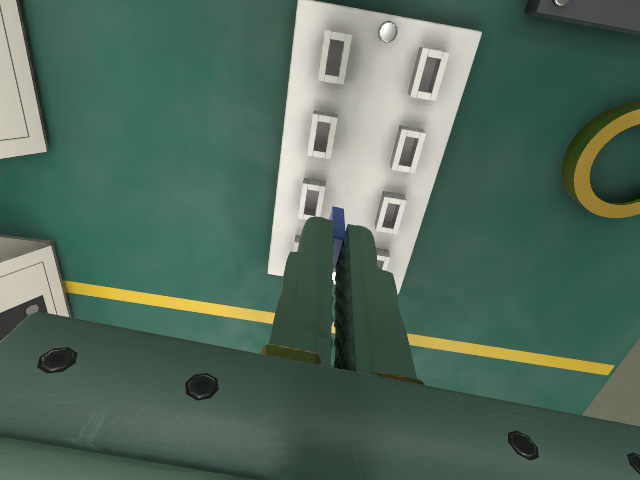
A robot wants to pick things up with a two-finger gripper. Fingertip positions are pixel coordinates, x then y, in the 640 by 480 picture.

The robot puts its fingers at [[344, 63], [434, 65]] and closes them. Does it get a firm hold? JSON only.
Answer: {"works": false, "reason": "finger_hits_object"}

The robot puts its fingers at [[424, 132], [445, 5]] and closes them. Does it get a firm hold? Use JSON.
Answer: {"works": false, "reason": "blocked"}

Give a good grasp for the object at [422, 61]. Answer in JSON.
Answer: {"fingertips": [[389, 68], [464, 78]]}

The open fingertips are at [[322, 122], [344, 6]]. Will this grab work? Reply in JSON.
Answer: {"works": false, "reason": "blocked"}

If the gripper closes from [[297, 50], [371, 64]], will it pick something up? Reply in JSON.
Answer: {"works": true}

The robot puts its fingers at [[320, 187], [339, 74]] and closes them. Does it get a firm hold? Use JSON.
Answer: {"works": false, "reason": "blocked"}

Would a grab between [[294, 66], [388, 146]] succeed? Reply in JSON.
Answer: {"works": false, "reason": "slips"}

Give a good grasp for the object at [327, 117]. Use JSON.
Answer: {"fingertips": [[288, 127], [356, 139]]}

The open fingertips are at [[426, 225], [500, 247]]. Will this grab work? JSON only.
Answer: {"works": false, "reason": "misses"}

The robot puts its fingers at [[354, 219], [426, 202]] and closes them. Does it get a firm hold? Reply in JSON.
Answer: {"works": true}

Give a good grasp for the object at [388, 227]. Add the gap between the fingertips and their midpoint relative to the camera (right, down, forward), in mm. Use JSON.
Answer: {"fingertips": [[358, 202], [420, 217]], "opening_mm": 36, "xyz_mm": [39, -17, 217]}

